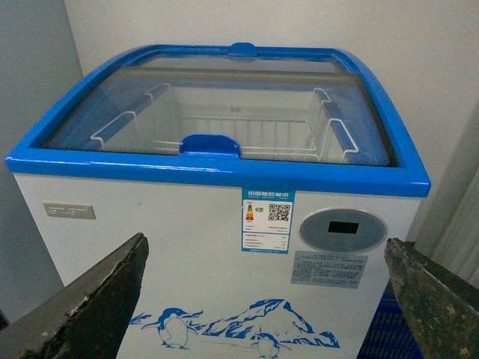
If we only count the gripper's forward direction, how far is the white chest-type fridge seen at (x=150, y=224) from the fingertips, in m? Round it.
about 0.25 m
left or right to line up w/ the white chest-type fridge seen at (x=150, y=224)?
left
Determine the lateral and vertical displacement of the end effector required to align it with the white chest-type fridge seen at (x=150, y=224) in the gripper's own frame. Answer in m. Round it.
0.13 m to the left, then 0.18 m down
